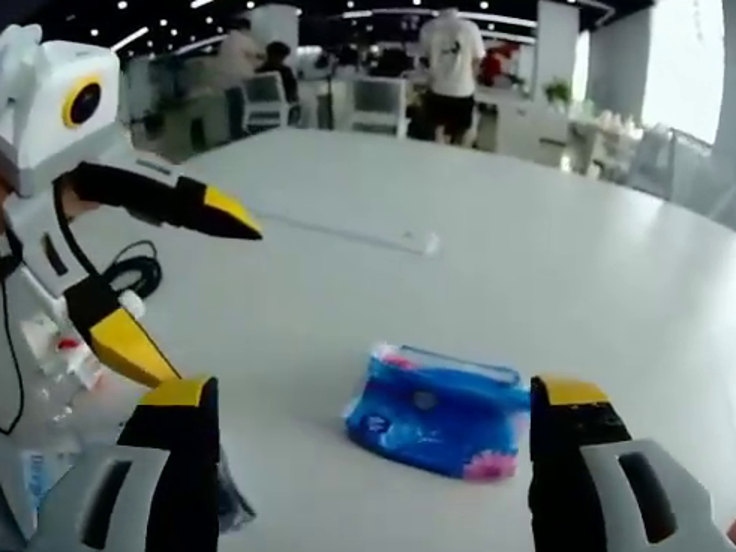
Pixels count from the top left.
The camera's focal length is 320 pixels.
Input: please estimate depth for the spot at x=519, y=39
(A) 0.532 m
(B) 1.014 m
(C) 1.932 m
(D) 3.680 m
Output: (D)
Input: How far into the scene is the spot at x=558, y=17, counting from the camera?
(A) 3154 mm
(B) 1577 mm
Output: (A)
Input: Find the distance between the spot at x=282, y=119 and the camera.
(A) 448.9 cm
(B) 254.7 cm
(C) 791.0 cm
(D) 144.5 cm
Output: (B)
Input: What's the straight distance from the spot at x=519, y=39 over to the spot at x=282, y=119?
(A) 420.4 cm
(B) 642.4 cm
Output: (A)
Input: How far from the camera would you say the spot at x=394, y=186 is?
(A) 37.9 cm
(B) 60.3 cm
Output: (B)
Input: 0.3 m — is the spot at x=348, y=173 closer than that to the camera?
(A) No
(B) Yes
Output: (A)
